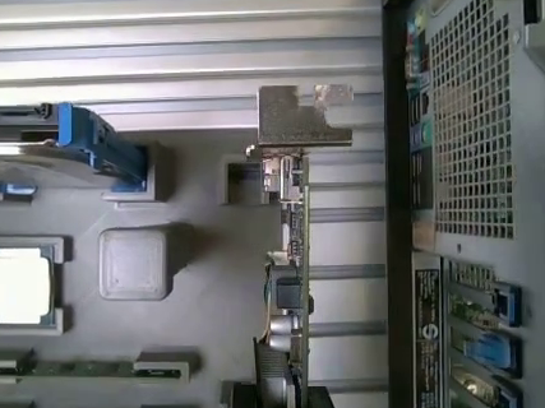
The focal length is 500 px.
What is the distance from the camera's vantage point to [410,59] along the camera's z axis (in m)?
0.32

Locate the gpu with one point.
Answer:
(296, 265)

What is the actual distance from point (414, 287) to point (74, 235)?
0.741 feet

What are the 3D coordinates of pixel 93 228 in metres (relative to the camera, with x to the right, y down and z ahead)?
(-0.120, 0.017, 0.330)

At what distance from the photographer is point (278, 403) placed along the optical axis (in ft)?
0.43

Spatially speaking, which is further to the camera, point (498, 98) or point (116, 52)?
point (116, 52)

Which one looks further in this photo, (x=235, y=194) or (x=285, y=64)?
(x=285, y=64)

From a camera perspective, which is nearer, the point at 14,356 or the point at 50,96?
the point at 14,356

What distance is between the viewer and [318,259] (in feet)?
1.12

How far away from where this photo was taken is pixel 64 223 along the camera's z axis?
329mm

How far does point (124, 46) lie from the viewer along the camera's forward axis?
340 mm

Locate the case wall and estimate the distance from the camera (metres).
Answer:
[484,126], 0.228 metres

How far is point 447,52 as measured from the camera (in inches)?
10.64

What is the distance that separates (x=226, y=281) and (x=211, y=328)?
3.3 cm

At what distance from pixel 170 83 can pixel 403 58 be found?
0.15 m

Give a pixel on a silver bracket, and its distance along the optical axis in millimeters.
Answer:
(301, 120), 131 millimeters

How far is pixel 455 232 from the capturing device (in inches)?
10.35

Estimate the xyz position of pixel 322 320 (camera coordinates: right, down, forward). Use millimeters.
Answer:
(33, 79, 342)

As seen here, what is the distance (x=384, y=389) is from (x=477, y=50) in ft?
0.73

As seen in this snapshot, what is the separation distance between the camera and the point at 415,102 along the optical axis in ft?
1.03
